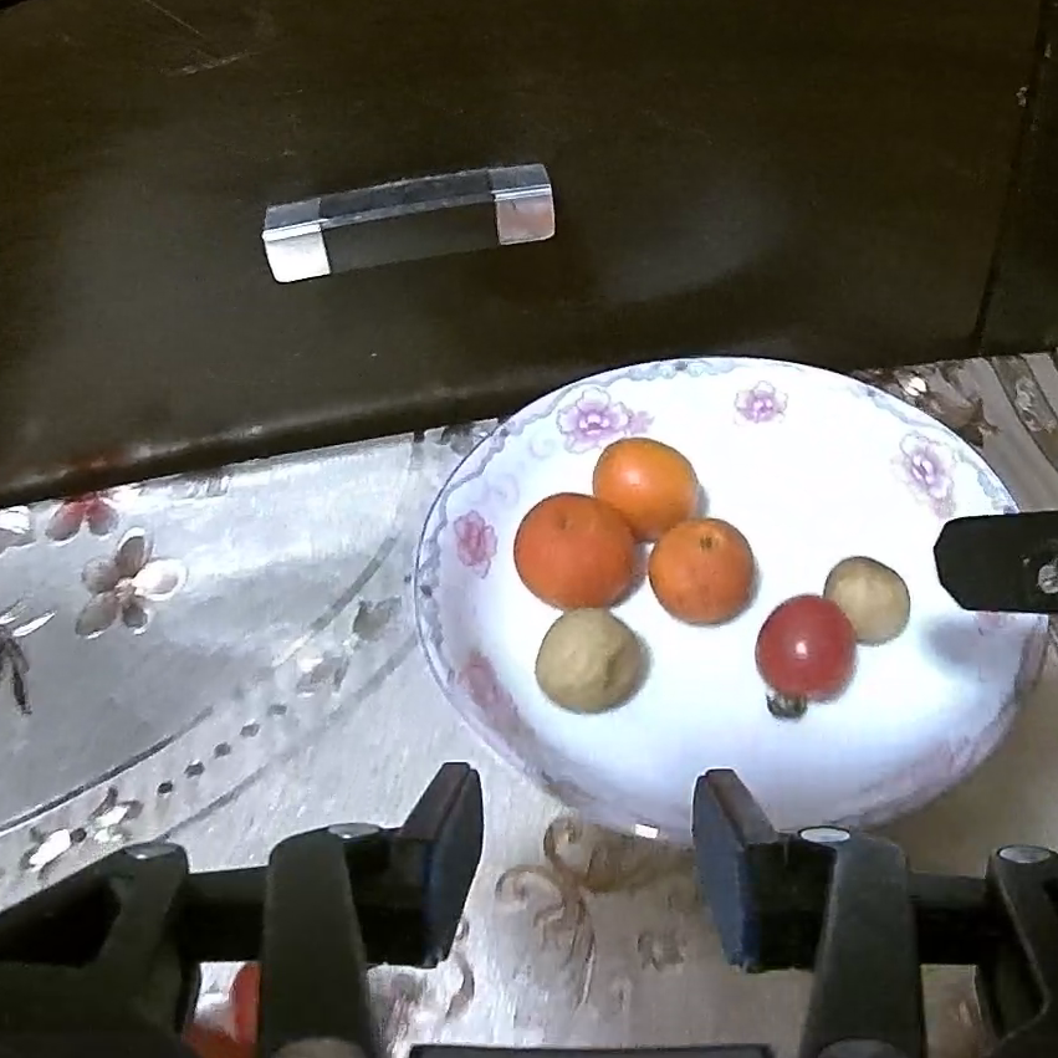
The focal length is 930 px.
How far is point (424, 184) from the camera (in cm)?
26.4
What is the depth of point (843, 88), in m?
0.268
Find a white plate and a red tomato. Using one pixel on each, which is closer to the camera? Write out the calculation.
White plate: at (955, 768), depth ≈ 20.4 cm
Red tomato: at (806, 647), depth ≈ 23.6 cm
Comparison: 20.4 < 23.6
Closer: white plate
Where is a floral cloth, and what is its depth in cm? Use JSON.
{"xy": [85, 657], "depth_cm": 27.4}
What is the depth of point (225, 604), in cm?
28.8
